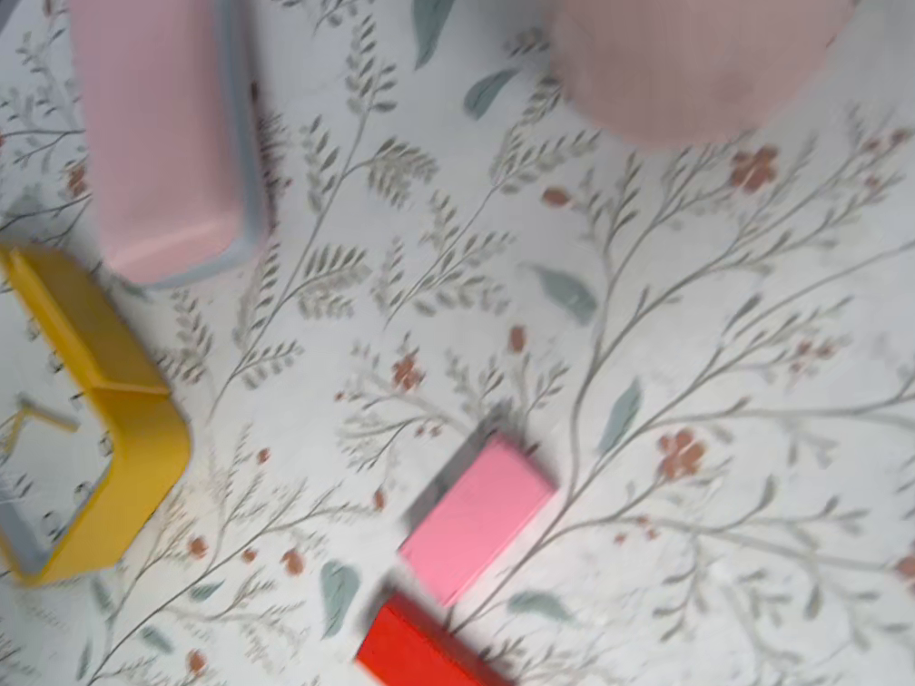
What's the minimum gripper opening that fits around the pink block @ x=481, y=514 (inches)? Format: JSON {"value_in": 1.1}
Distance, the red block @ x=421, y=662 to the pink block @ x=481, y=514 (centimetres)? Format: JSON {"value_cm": 6.1}
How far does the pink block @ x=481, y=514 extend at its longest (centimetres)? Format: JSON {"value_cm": 6.3}
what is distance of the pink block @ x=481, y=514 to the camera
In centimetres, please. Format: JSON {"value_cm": 22.7}
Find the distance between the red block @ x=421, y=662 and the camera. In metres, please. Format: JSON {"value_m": 0.239}
